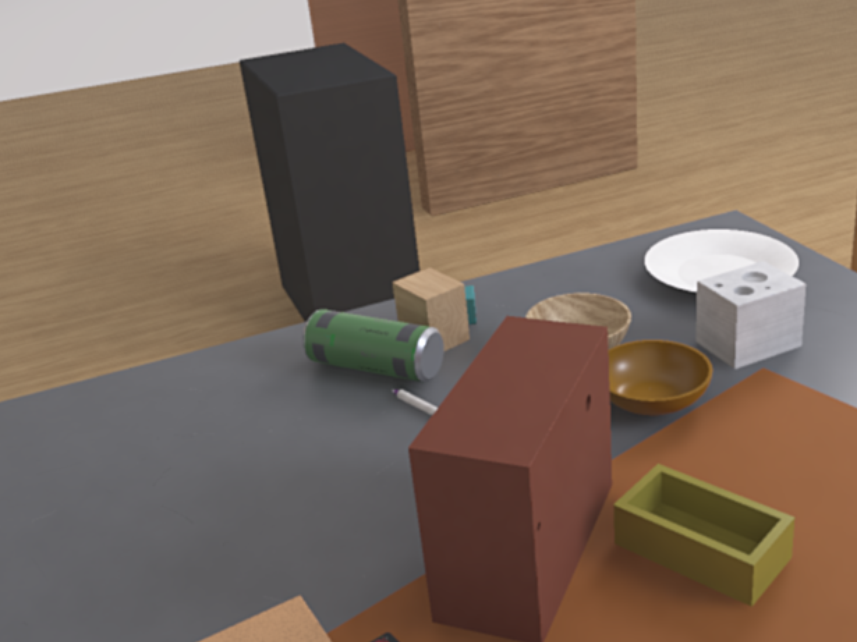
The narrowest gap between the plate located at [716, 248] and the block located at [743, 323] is 2.9 cm.
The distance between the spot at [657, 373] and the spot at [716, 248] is 29.1 cm.
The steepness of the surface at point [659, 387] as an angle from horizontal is 0°.
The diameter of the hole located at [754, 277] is 2.5 cm.
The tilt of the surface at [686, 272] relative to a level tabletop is 2°.
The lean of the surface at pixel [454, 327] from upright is 0°.
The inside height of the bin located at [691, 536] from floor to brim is 3.0 cm.
